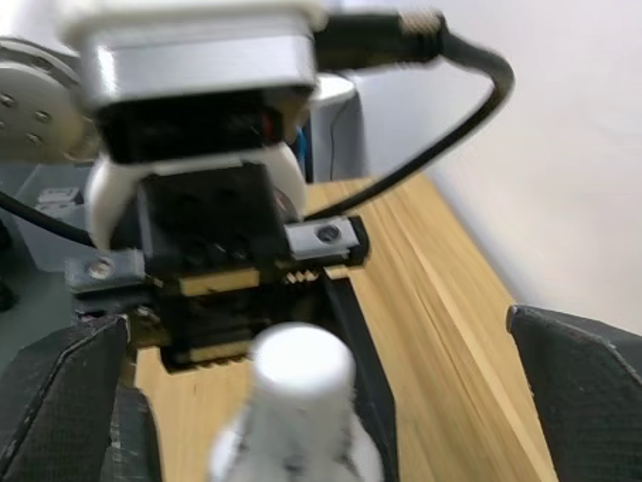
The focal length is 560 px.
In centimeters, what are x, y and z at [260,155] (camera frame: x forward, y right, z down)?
(14.2, -1.6, -2.2)

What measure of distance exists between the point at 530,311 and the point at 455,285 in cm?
35.3

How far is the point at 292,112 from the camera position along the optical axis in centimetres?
11.5

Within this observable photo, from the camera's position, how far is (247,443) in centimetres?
8.4

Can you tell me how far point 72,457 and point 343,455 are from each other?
0.04m

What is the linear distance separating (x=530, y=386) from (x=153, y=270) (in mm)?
82

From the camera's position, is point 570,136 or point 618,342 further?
point 570,136

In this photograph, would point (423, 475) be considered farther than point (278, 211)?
Yes

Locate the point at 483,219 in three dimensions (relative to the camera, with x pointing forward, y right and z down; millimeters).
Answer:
(555, 157, -20)

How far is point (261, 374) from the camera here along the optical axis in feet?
0.26

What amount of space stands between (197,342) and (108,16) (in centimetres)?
8.8

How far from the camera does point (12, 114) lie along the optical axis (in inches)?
8.00

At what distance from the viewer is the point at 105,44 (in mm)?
92

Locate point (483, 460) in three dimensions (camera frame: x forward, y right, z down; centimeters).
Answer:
(31.1, 9.1, 12.3)

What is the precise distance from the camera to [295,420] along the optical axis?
3.04 inches

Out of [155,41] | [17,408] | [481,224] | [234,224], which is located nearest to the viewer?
[17,408]

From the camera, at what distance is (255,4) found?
0.10 m

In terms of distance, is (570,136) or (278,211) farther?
(570,136)

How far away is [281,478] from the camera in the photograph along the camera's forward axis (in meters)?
0.08

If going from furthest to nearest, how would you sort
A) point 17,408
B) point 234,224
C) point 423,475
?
point 423,475, point 234,224, point 17,408

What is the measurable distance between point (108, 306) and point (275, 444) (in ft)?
0.23

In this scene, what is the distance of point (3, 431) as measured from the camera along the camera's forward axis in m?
0.06

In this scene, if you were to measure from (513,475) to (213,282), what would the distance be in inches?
9.70
